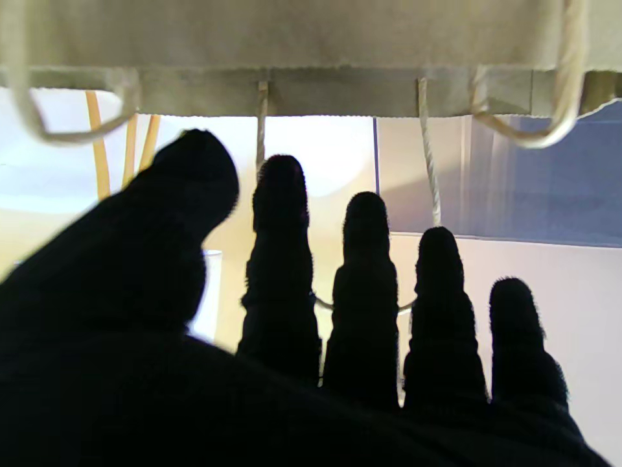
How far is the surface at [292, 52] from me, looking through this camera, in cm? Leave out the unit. 7.7
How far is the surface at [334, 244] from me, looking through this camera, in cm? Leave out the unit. 47.5
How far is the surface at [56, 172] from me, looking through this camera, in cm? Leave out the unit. 50.5
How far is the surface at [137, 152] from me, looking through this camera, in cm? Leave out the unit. 49.4
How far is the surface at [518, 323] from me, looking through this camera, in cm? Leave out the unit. 11.6
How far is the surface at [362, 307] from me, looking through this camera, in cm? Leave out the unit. 10.9
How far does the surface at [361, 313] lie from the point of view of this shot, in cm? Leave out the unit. 10.8
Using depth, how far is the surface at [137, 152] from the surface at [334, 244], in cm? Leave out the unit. 28.7
